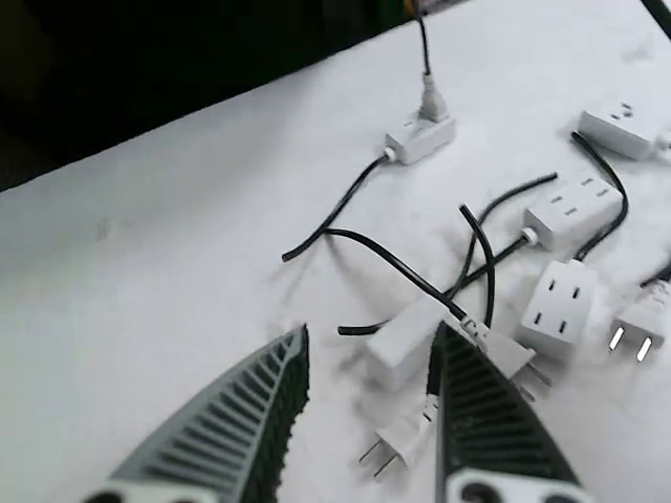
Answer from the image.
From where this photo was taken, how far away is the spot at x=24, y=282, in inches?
13.1 inches

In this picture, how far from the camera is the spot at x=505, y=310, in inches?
9.8 inches

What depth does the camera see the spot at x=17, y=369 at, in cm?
29.6 centimetres

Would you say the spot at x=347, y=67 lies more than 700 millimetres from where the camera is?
No

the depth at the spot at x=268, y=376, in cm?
10.7 centimetres

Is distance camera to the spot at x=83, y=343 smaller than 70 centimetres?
Yes

